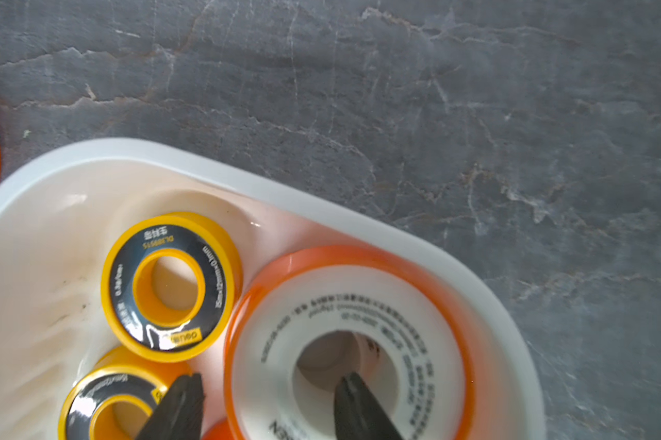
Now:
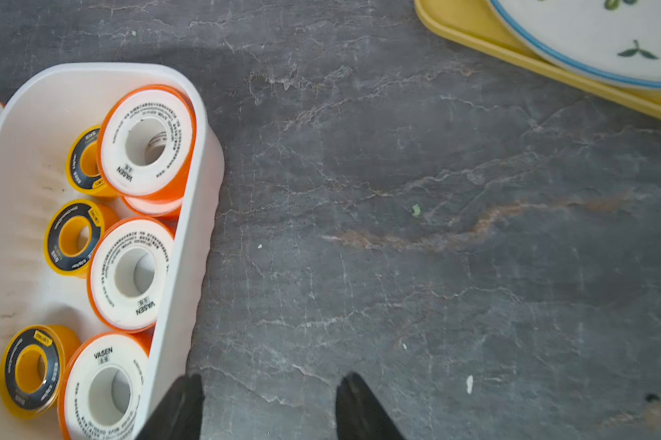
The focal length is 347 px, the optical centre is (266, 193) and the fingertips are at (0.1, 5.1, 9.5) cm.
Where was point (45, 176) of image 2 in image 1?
[56, 303]
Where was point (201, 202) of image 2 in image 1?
out of view
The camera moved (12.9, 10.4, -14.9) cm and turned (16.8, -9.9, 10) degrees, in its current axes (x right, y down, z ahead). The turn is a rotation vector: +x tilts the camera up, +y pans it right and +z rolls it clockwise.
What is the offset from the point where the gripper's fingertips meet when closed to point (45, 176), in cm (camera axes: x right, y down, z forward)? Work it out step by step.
Match in image 1: (56, 303)
Lens distortion: small
Without the rotation = (56, 303) rotated by (-16.8, 9.9, -10) degrees = (137, 449)
Disparity in y = 449 - 176 = 273 px
Pixels from centre = 449 - 193 = 256 px
Depth = (focal length * move down - pixels from centre * move ahead) / disparity = (347 * 10.4 - 256 * (-14.9)) / 273 = (3608.8 - (-3814.4)) / 273 = 7423.2 / 273 = 27.2 cm
Right of the camera ~ -17.4 cm
Down from the camera ~ -1.2 cm
From the fingertips = (right, down, depth) - fingertips = (-17.4, -1.2, 27.2) - (0.1, 5.1, 9.5) = (-17.5, -6.3, 17.7) cm
Between the fingers? no
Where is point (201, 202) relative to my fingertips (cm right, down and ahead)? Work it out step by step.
Match in image 1: out of view, so can't triangulate
Estimated depth ~ 21.1 cm
Right of the camera = (x - centre x) * depth / focal length = (201 - 266) * 21.1 / 347 = -4.0 cm
Down from the camera = (y - centre y) * depth / focal length = (202 - 193) * 21.1 / 347 = 0.5 cm
From the fingertips = (right, down, depth) - fingertips = (-4.0, 0.5, 21.1) - (0.1, 5.1, 9.5) = (-4.1, -4.6, 11.6) cm
Between the fingers? no
